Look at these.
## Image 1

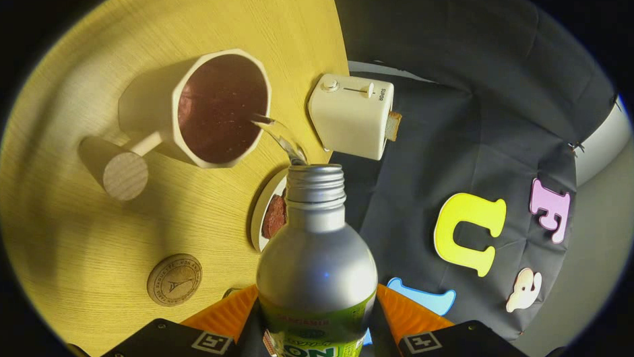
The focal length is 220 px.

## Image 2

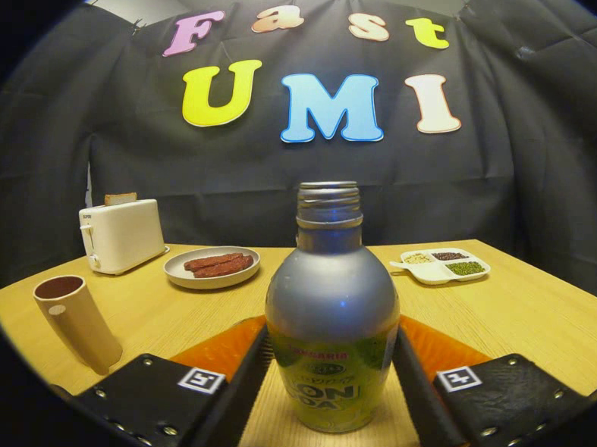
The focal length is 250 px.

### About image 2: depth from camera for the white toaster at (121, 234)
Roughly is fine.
Estimated at 46 centimeters.

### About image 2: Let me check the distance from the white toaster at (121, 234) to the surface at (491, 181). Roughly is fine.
Estimated: 108 centimeters.

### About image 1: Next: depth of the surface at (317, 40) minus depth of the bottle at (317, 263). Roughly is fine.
The gap is 34 centimeters.

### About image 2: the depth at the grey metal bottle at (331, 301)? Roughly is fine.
It's about 9 centimeters away.

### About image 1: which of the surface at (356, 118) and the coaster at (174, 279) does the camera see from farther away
the surface at (356, 118)

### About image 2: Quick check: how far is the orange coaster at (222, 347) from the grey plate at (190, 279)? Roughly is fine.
About 30 centimeters, straight-line.

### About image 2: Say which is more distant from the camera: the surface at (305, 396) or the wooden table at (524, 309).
The wooden table at (524, 309), by depth.

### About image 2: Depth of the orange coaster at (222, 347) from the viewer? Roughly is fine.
It's about 10 centimeters away.

